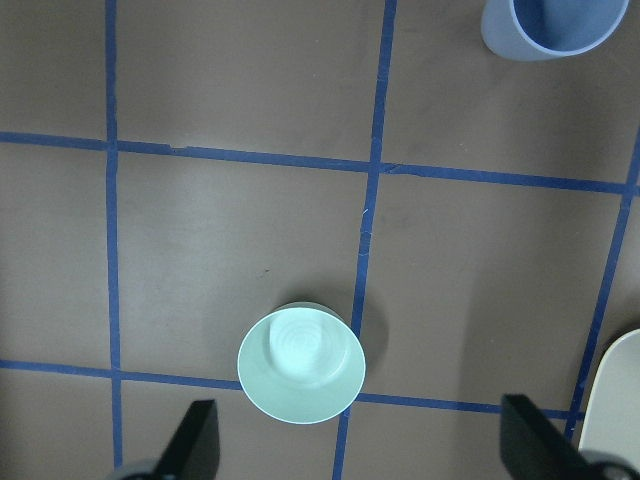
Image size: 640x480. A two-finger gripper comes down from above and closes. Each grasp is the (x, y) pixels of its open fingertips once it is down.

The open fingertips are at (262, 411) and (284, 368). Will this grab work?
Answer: Yes

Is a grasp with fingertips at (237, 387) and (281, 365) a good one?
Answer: Yes

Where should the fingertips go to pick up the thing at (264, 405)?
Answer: [[258, 413], [284, 361]]

